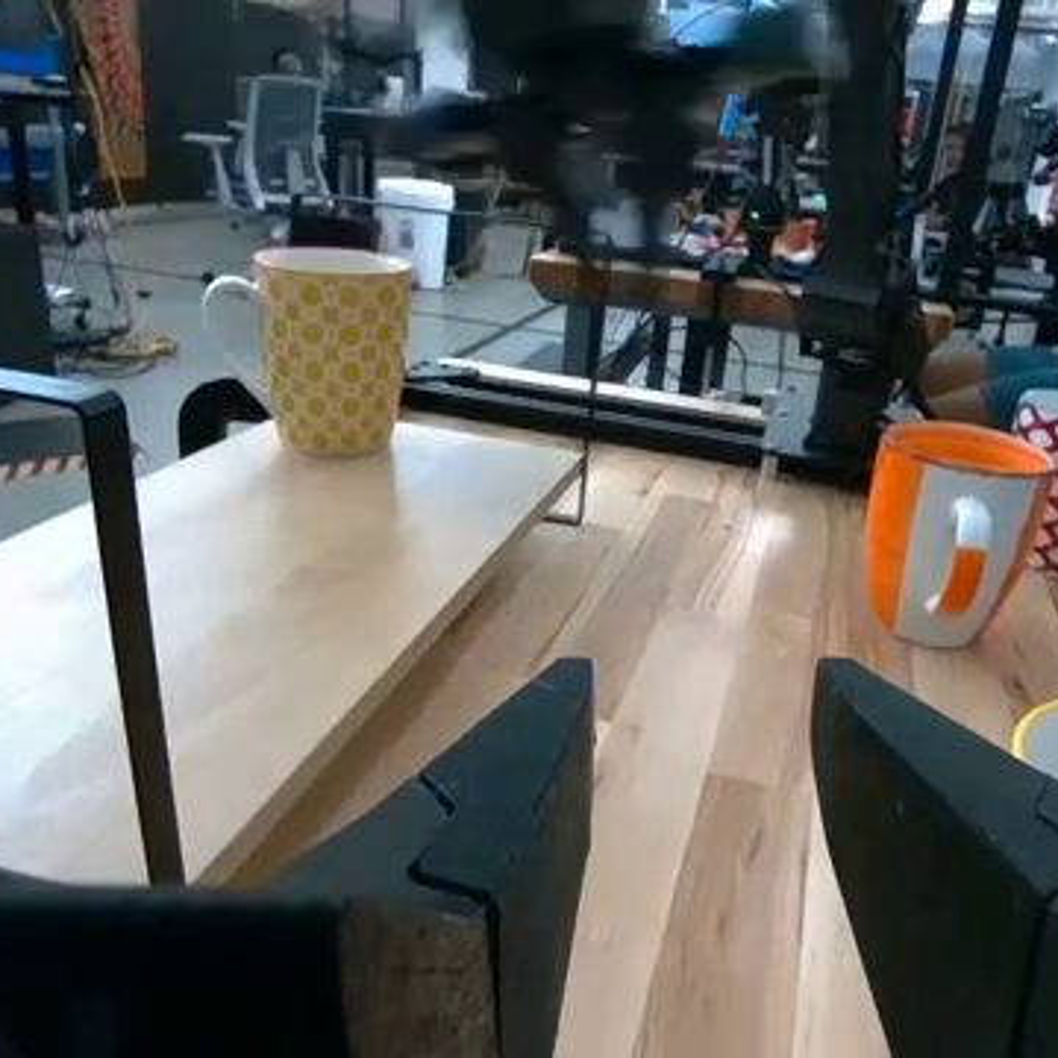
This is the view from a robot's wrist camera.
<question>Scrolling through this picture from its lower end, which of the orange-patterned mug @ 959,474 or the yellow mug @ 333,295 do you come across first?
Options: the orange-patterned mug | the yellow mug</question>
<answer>the orange-patterned mug</answer>
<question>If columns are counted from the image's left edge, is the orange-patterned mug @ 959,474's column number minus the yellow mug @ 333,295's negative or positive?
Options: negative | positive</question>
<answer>positive</answer>
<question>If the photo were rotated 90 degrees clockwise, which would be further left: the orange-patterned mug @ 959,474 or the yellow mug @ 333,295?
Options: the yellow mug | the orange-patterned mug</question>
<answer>the orange-patterned mug</answer>
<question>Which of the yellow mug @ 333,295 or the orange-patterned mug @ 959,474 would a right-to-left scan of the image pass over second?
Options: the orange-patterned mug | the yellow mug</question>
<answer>the yellow mug</answer>
